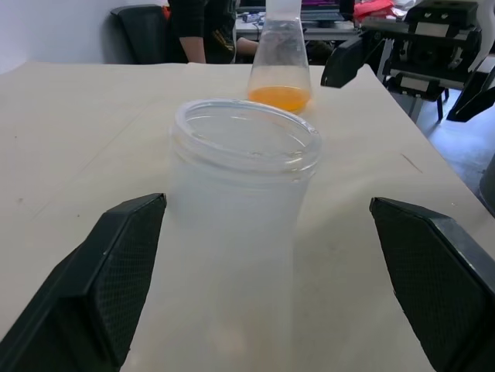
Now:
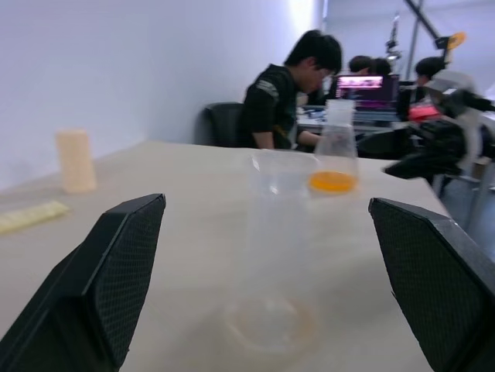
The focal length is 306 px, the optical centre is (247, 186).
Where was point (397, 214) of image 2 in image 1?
on the gripper
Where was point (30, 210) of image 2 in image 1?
out of view
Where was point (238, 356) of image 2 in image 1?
out of view
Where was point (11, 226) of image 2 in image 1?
out of view
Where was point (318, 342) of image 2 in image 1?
out of view
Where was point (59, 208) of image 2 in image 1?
out of view
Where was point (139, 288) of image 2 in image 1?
on the gripper
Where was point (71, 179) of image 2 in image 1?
out of view
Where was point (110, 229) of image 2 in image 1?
on the gripper
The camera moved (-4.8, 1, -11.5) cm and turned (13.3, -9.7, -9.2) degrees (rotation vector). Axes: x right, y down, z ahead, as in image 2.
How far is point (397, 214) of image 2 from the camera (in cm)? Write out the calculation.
In image 1: it moves with the camera, so can't triangulate
Depth by eye ≈ 8.7 cm
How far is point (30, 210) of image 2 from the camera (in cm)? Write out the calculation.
In image 1: out of view, so can't triangulate
Depth by eye ≈ 44.4 cm
